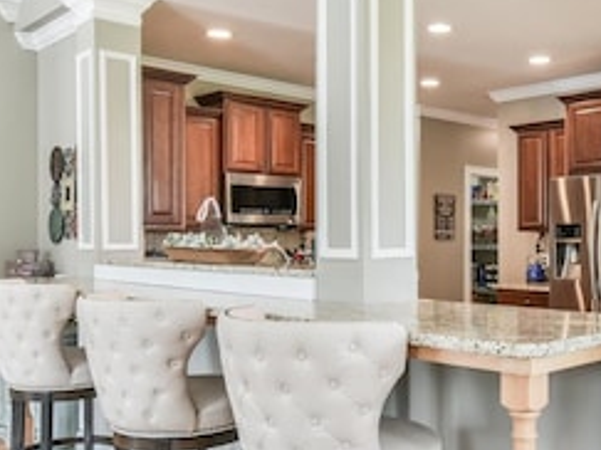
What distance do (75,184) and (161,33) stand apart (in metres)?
1.19

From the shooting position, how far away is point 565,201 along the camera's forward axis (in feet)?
17.2

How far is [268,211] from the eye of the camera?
6.06 metres

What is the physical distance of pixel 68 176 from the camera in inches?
186

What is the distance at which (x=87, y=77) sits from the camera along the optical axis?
427 cm

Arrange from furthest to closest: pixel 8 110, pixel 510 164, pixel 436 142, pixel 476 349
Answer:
pixel 436 142, pixel 510 164, pixel 8 110, pixel 476 349

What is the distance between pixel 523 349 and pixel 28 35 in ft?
14.8

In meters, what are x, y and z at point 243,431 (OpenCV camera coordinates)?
(-0.13, 0.52, 1.85)

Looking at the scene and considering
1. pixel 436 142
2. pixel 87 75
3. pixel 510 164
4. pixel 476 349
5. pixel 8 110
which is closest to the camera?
pixel 476 349

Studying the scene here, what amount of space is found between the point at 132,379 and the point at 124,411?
123 mm

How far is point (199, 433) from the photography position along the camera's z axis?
2.52 metres

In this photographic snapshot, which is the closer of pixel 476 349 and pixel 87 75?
pixel 476 349

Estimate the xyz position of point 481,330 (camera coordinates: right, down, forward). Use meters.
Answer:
(0.46, 0.27, 1.76)

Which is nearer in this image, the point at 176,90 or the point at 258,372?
the point at 258,372

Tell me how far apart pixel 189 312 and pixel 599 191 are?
3.62 metres

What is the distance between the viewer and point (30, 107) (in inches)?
204

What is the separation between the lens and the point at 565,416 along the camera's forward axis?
186 centimetres

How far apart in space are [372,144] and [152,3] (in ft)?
7.91

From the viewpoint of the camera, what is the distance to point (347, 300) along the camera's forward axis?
2.43 meters

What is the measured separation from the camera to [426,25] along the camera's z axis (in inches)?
177

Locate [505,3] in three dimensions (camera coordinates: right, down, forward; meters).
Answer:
(1.18, -1.26, 3.96)

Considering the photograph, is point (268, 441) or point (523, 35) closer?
point (268, 441)

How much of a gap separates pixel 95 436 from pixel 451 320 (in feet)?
7.67
